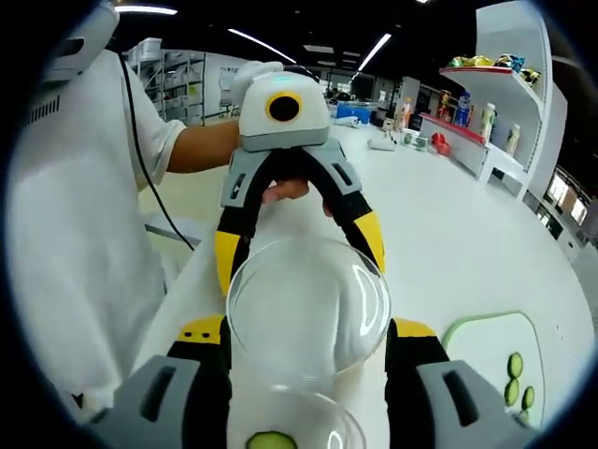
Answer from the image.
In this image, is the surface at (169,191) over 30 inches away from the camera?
Yes.
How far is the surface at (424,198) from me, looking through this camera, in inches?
13.4 inches.
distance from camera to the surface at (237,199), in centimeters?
14.7 centimeters.
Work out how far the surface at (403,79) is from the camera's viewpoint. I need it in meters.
4.504 meters.
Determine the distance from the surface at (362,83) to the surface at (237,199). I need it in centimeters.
697.4 centimeters.
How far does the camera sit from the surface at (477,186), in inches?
19.8 inches.
